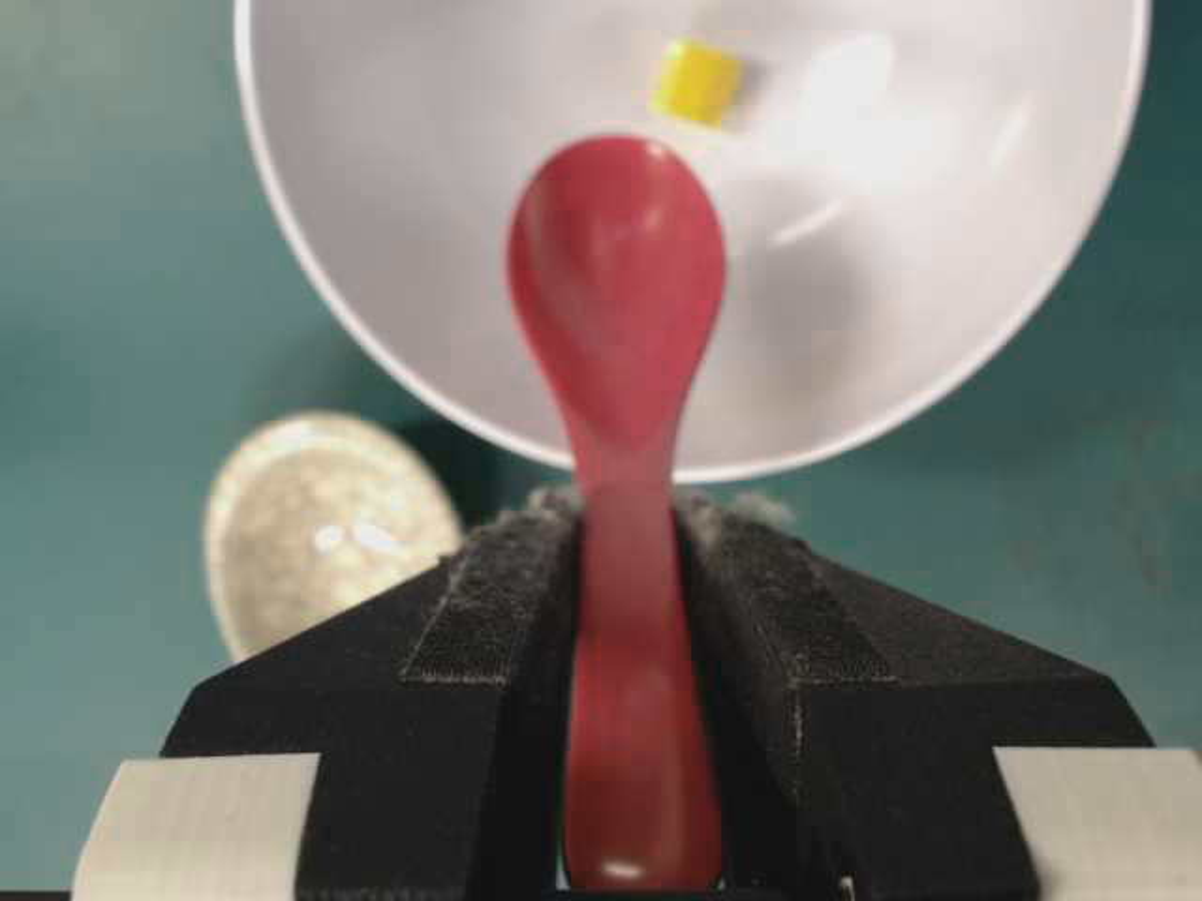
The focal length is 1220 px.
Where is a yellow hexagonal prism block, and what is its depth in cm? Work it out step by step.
Pixel: (697, 79)
Opposite edges: (662, 72), (738, 93)
Apparent size = √((738 - 662)² + (93 - 72)²) = 79 px
Actual size ≈ 1.7 cm
Depth = focal length × actual size / apparent size = 1220 × 1.7 / 79 = 26.3 cm
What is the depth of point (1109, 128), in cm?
20.1
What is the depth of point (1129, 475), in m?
0.269
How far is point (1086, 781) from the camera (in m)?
0.078
